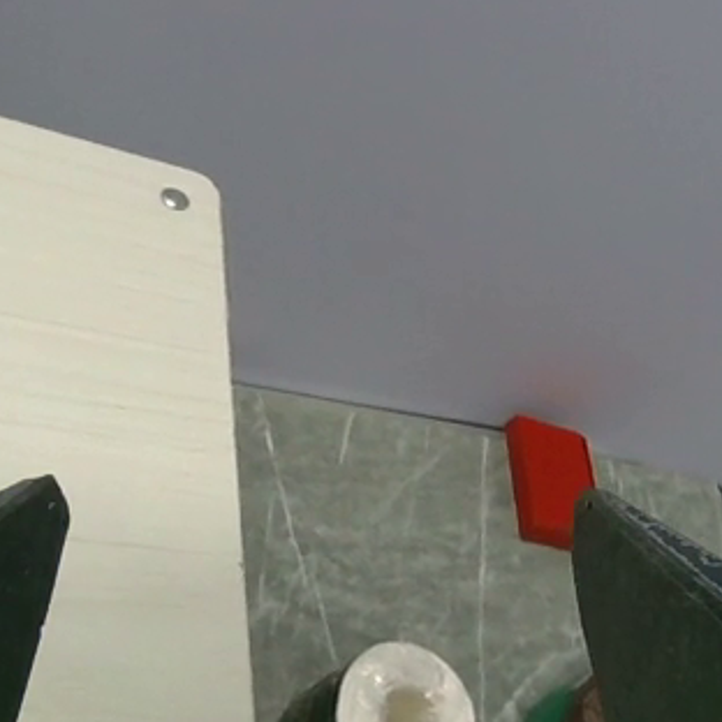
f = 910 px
Point to a red rectangular block, then give the depth in mm. Write "NOT_FOUND" for anything that's not in the picture.
Answer:
(x=547, y=477), 873 mm
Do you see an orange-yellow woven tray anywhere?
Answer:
Nope
